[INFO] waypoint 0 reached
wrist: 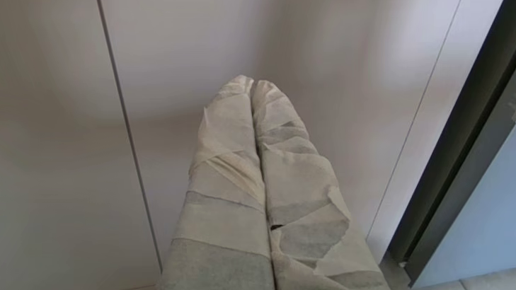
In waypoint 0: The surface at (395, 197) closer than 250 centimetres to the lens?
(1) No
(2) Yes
2

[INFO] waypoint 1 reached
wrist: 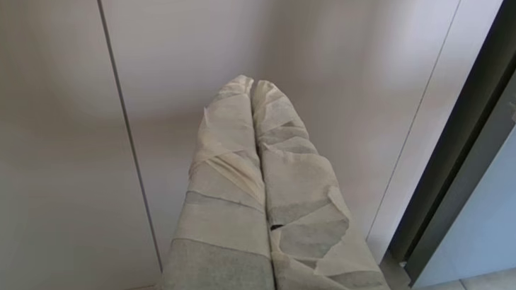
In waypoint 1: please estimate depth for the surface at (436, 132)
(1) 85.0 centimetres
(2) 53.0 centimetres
1

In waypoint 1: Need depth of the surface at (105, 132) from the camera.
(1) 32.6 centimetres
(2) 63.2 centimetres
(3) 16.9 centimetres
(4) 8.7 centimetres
2

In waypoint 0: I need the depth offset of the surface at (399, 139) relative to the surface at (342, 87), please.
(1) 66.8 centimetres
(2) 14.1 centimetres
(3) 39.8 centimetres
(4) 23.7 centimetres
2

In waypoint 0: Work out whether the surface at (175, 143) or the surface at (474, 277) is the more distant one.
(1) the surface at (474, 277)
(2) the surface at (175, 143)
1

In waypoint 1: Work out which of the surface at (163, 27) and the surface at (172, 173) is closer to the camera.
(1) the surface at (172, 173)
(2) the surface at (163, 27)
2

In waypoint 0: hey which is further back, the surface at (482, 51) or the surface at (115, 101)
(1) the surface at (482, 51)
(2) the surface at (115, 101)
1

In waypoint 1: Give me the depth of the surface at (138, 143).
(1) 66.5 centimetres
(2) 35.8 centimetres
1

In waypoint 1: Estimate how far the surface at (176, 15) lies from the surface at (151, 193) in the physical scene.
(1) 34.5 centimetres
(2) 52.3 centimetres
1

